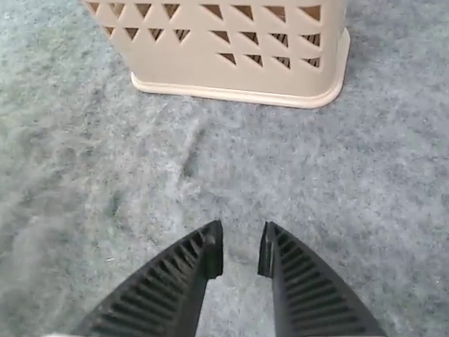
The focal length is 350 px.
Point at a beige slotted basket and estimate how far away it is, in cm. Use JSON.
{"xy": [263, 45], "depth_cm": 18.3}
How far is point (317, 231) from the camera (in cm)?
17.8
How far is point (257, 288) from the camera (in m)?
0.170
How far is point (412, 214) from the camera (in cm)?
17.4
